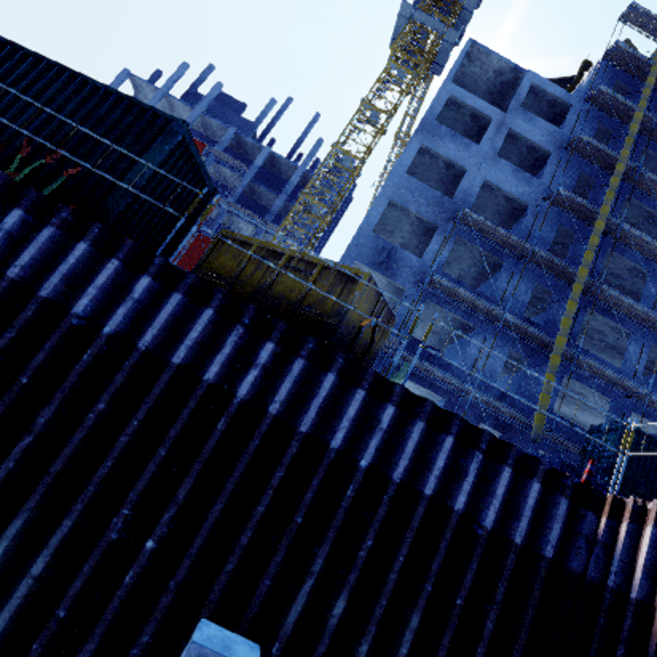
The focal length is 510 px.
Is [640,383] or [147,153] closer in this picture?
[147,153]

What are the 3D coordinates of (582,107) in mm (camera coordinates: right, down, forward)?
(15701, -13647, 28532)

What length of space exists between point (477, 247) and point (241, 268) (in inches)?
735

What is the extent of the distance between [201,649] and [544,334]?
2186 cm

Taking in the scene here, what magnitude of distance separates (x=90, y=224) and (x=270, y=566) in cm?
543

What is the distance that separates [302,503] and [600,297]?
23.5 metres

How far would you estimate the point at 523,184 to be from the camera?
2689 centimetres

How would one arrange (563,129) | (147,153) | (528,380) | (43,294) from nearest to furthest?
1. (43,294)
2. (147,153)
3. (528,380)
4. (563,129)

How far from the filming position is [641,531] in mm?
6751

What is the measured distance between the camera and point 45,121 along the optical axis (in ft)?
31.3

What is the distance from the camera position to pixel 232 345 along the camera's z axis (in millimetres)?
7638

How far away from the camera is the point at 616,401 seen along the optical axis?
80.7 ft

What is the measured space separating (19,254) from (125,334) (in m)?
1.82

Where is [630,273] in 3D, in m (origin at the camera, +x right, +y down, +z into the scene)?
(18.15, -3.28, 28.22)

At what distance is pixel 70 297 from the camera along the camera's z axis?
305 inches

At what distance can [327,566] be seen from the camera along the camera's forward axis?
721cm

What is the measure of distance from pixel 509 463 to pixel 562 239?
25.1 m

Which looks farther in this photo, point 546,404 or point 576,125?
point 576,125

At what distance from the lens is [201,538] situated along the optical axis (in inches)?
279

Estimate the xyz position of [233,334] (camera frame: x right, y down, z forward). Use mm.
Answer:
(-1314, 44, 7677)

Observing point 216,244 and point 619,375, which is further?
point 619,375

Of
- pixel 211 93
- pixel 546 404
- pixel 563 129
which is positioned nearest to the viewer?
pixel 546 404

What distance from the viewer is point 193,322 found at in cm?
771
